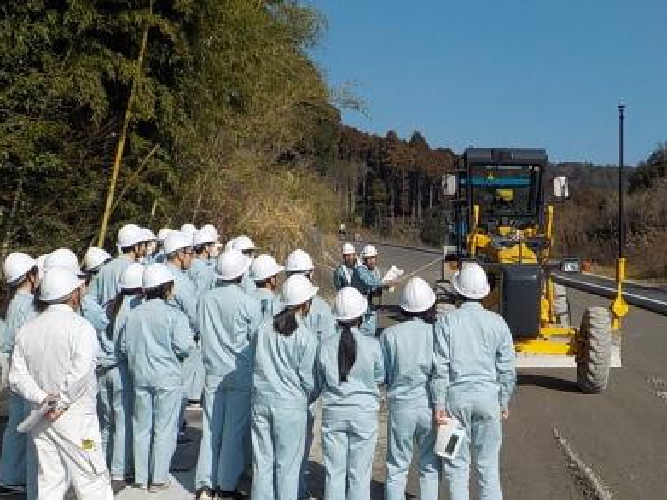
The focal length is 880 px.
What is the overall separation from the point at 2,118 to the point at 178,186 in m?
4.13

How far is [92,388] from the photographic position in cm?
483

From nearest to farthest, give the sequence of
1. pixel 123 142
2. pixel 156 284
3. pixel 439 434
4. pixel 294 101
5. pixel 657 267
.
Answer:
pixel 439 434, pixel 156 284, pixel 123 142, pixel 294 101, pixel 657 267

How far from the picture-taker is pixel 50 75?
10.3 m

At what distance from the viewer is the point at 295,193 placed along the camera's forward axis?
2553 cm

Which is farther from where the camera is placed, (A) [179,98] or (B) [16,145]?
(A) [179,98]

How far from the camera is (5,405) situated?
9655mm

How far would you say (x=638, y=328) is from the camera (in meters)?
17.1

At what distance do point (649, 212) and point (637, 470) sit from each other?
38861 mm

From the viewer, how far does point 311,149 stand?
42898mm

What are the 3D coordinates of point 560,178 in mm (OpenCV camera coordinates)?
(3171, -1001, 12279)

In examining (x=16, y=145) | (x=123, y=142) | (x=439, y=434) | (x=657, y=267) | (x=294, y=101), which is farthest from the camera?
(x=657, y=267)

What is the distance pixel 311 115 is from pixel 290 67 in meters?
5.63

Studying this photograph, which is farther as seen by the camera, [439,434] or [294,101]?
[294,101]

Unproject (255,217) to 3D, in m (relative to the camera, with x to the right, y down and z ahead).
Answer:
(-1.84, -0.76, 20.59)

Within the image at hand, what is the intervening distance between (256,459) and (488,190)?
903 centimetres

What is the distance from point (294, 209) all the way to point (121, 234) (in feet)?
45.4

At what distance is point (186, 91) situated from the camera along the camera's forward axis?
40.3 feet

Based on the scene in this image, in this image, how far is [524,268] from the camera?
10279 millimetres

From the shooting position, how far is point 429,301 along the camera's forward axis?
17.5 ft

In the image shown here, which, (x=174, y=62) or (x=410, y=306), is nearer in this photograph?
(x=410, y=306)

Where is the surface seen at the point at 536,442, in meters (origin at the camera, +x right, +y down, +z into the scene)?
(1.79, 1.70, 7.77)

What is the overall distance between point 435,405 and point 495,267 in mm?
6099
